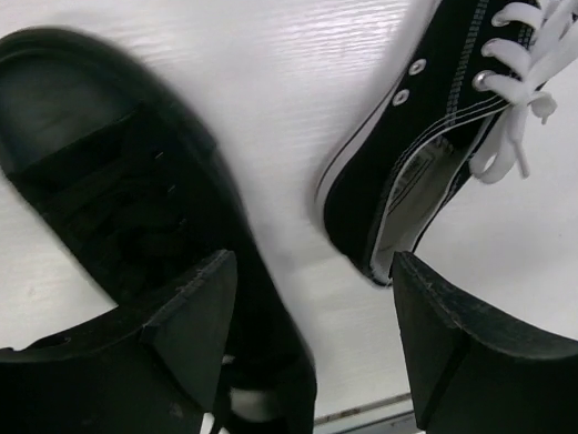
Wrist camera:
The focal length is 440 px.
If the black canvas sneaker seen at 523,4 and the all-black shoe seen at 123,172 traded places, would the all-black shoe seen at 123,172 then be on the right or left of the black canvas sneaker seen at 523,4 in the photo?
Right

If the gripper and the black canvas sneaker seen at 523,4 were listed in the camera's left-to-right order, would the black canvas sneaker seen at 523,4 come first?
No

